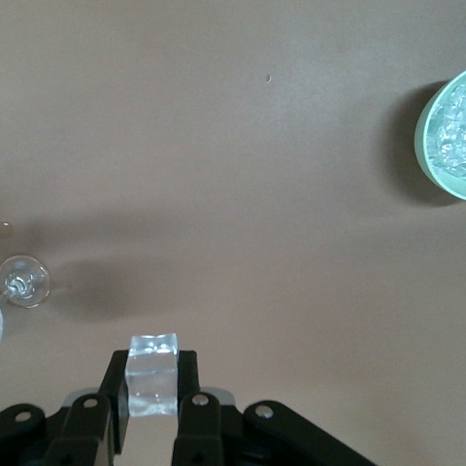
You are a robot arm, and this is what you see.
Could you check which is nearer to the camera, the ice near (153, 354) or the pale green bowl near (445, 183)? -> the ice
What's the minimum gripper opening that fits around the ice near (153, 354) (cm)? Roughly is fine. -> 2 centimetres
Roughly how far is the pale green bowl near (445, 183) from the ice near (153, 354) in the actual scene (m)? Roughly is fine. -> 0.38 metres
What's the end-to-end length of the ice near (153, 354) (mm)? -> 33 millimetres
